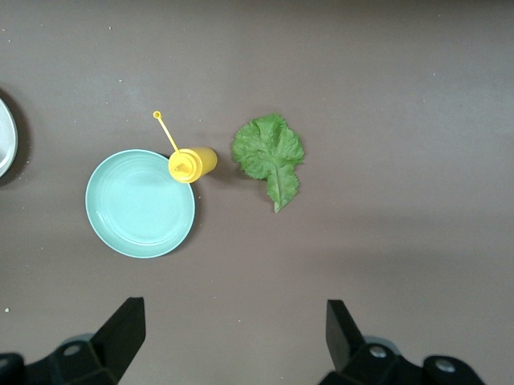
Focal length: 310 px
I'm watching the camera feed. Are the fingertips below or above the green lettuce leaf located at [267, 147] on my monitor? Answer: below
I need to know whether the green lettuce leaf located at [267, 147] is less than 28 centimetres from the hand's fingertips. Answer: no
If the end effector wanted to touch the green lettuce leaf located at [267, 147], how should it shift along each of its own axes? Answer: right: 2.8 centimetres, up: 9.5 centimetres, forward: 39.4 centimetres
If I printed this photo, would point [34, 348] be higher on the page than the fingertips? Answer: no
